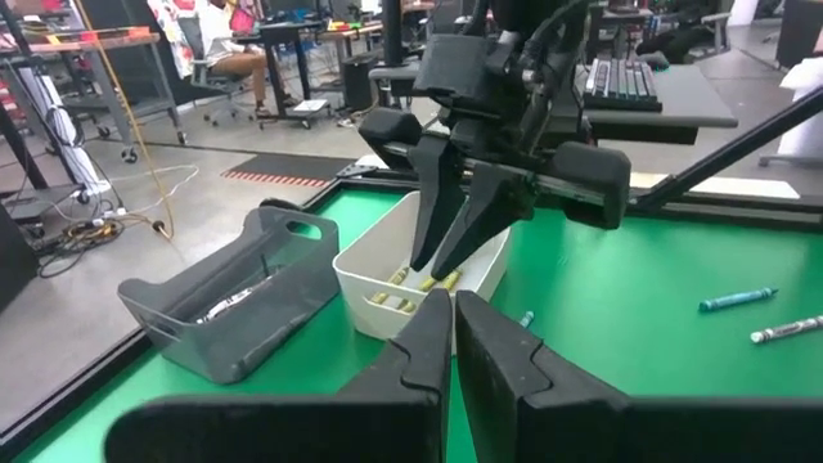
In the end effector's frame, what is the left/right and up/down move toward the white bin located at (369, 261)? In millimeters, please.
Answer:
You'd move 62 millimetres to the left and 129 millimetres down.
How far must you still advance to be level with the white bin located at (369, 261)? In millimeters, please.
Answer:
327 millimetres forward.
